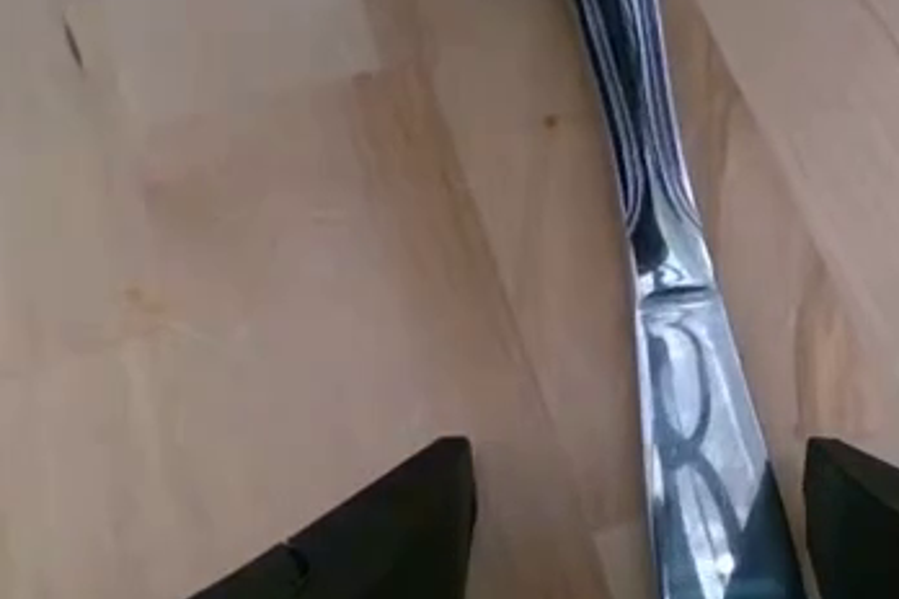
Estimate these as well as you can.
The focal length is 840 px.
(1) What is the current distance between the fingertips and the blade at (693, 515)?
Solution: Something like 0.008m.
